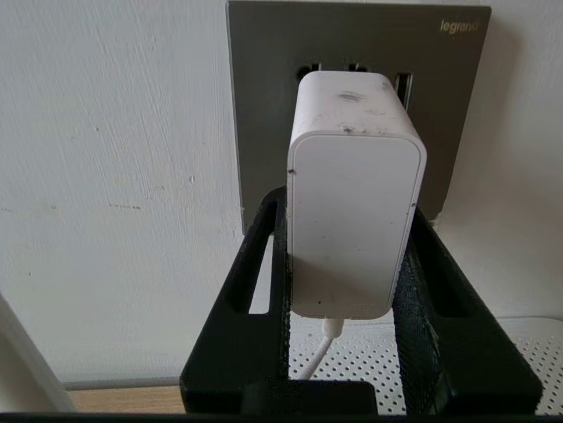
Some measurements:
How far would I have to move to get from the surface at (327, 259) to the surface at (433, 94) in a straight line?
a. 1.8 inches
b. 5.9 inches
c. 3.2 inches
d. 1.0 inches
c
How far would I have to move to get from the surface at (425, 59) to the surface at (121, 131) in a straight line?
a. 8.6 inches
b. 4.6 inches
b
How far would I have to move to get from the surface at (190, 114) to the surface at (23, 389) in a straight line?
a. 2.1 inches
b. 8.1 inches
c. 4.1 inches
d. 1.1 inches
c
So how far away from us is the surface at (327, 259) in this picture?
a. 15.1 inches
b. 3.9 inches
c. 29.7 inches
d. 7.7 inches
b
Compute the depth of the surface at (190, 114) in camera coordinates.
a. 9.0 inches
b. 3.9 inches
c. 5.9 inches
c
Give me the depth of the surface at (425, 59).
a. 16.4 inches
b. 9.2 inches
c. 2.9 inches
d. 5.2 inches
d
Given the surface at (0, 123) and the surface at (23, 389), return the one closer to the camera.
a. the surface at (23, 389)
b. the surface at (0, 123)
a
